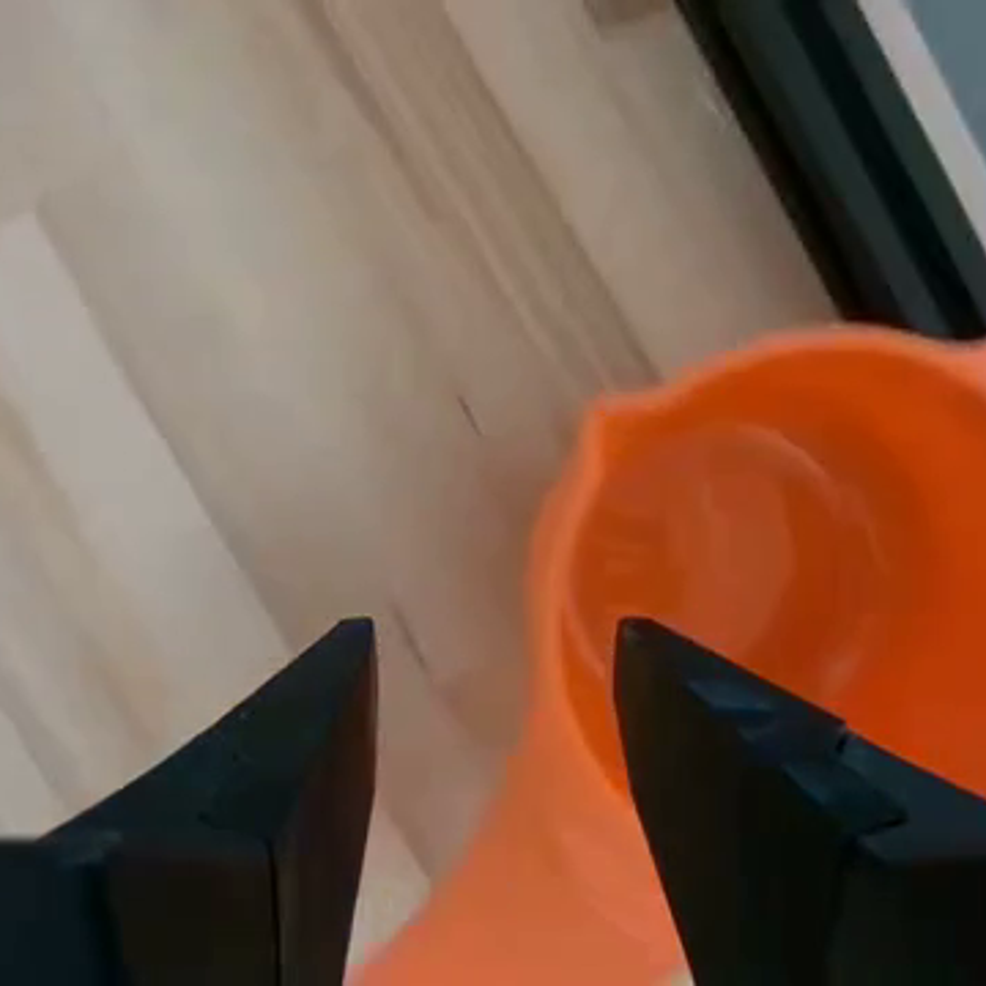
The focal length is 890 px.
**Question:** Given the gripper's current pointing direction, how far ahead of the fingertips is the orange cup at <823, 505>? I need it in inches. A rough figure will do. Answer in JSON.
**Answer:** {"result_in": 3}

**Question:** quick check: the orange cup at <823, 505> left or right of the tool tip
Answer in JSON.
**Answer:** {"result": "right"}

